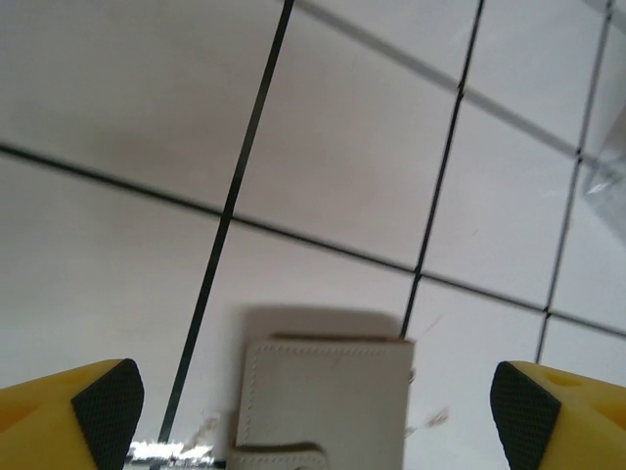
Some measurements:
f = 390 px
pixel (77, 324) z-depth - 13.9 cm
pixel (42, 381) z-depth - 7.7 cm
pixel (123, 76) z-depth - 14.4 cm
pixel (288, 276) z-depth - 16.9 cm
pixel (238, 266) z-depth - 16.1 cm
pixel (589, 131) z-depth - 24.4 cm
